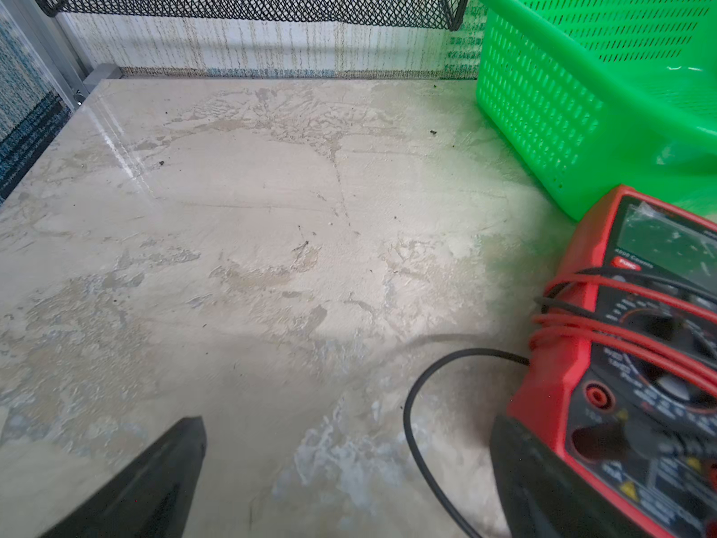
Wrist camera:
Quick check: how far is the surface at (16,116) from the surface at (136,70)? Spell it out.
Five inches.

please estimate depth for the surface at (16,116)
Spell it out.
Eleven inches.

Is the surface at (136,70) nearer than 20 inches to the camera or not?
Yes.

